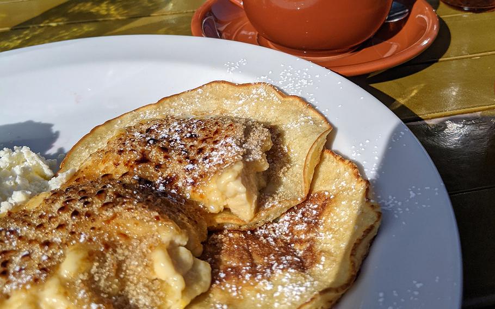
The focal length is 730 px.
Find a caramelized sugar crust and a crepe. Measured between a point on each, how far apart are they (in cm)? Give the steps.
Caramelized sugar crust: at (178, 150), depth ~ 42.7 cm
Crepe: at (243, 105), depth ~ 47.4 cm
Offset in the image plane ~ 4.9 cm
Depth offset = 47.4 - 42.7 = 4.7 cm
Straight-line distance = sqrt(offset in the image plane**2 + depth offset**2) = sqrt(4.9**2 + 4.7**2) = 6.8 cm
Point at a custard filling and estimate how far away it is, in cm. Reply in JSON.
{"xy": [237, 189], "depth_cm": 39.9}
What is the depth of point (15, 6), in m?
0.69
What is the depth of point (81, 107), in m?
0.50
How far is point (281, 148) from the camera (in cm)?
44.8
